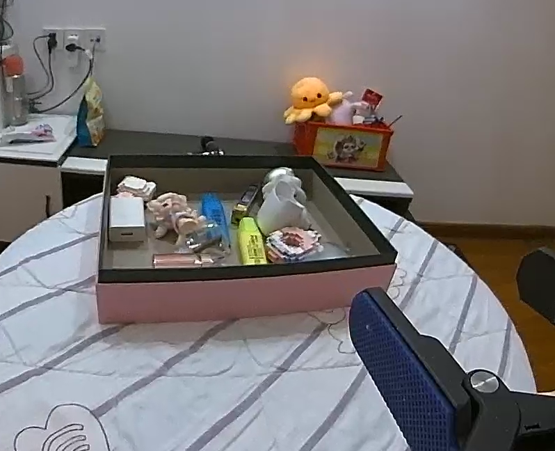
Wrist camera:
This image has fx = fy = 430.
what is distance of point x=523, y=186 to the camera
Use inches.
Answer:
78.5 in
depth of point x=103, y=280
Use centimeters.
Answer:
32.1 cm
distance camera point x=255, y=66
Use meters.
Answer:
1.492 m
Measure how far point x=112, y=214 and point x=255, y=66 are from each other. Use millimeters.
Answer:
1202 mm
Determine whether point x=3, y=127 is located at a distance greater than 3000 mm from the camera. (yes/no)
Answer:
No
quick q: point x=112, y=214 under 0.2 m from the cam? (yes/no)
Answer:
No
